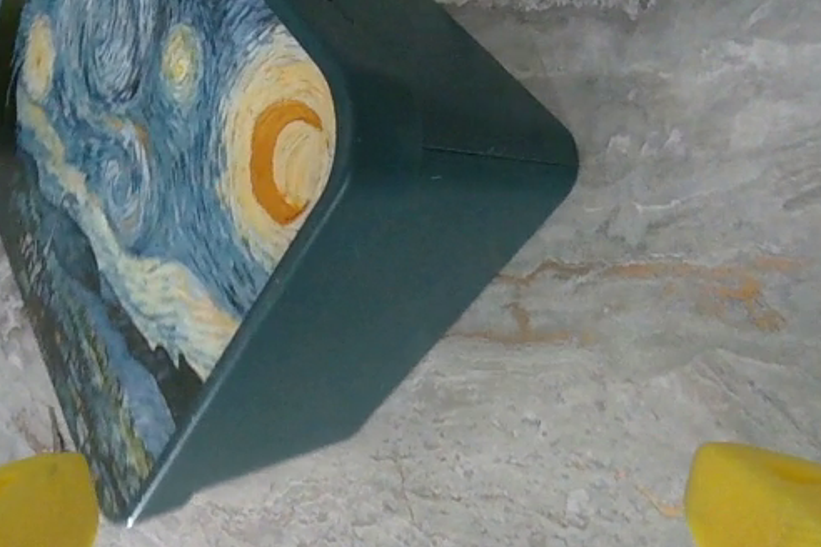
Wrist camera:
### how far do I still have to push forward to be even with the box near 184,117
0.050 m

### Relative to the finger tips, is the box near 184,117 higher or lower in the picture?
higher

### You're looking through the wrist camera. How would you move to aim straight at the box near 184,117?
0.039 m to the left, then 0.039 m up

